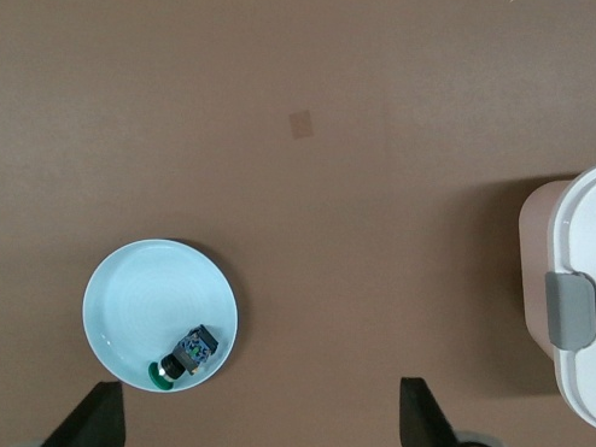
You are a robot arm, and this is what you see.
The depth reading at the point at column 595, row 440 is 55.7 cm.
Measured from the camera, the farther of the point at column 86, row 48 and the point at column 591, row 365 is the point at column 86, row 48.
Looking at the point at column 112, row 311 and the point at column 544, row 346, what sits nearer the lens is the point at column 544, row 346.
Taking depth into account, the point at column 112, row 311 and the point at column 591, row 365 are 50.1 cm apart.
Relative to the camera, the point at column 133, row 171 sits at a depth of 54.8 cm.
